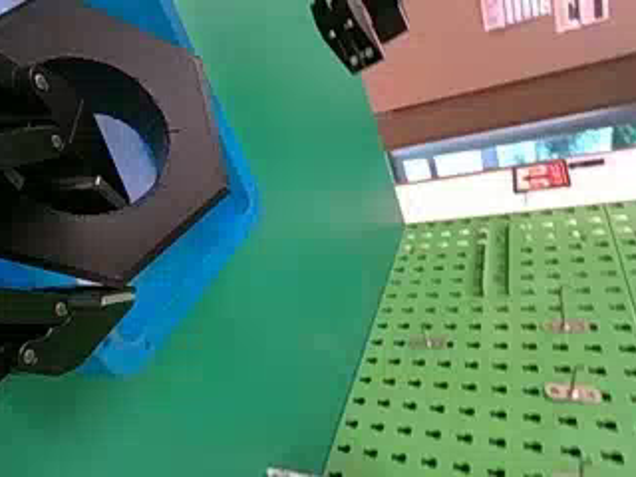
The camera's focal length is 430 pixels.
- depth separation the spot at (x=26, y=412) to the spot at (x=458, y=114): 205.4cm.
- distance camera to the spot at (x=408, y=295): 103.6cm.
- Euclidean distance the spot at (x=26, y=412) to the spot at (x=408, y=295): 83.6cm.
